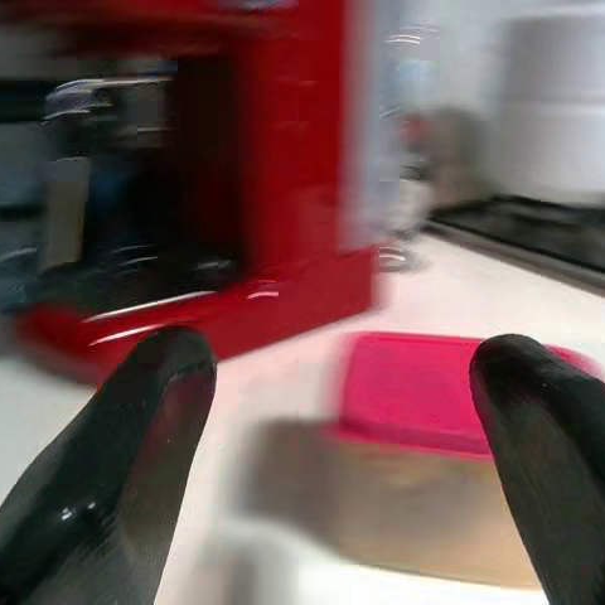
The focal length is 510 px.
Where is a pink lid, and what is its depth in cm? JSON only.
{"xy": [406, 396], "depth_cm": 17.4}
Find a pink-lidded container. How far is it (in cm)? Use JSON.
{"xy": [426, 444], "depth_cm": 15.8}
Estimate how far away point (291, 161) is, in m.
0.302
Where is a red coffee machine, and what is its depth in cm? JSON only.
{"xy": [314, 125], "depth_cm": 30.0}
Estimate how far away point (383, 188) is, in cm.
35.4
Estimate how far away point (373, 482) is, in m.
0.171
